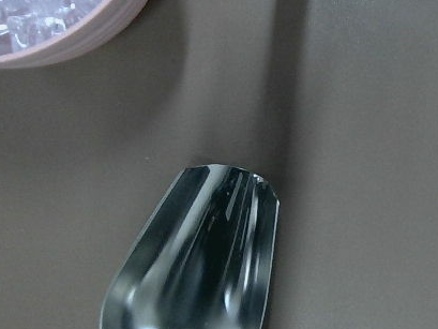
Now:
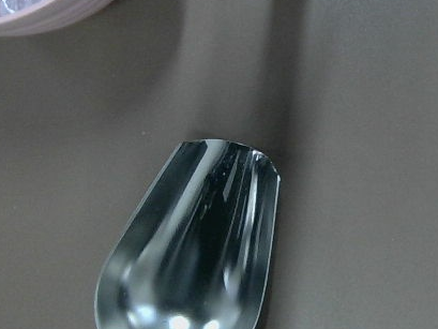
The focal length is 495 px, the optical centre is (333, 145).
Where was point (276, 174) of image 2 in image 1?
[276, 197]
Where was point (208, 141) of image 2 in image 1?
[210, 167]
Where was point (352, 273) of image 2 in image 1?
[349, 295]
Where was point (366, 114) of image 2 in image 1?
[363, 139]
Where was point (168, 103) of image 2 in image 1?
[172, 129]
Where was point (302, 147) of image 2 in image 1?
[301, 171]
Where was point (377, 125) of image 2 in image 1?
[373, 151]
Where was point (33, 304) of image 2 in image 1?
[39, 326]
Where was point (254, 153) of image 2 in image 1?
[254, 178]
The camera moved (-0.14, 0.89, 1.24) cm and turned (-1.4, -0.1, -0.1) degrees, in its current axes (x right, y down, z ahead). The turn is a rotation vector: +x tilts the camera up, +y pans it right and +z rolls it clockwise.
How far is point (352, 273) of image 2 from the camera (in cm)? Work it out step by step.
In image 1: (349, 295)
Lens distortion: small
Without the rotation = (349, 295) rotated by (1.4, 0.1, 0.1) degrees = (349, 282)
Parallax in y = 282 - 273 = 9 px, too small to triangulate
Depth: about 33.4 cm
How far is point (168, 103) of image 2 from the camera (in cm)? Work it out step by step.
In image 1: (172, 129)
Lens distortion: small
Without the rotation = (172, 129) rotated by (1.4, 0.1, 0.1) degrees = (173, 117)
Parallax in y = 117 - 103 = 14 px
Pixels from centre = 117 - 145 = -28 px
Depth = (focal length * move down - pixels from centre * move ahead) / parallax = (495 * 0.89 - (-28) * 1.24) / 14 = (440.55 - (-34.72)) / 14 = 475.27 / 14 = 33.9 cm
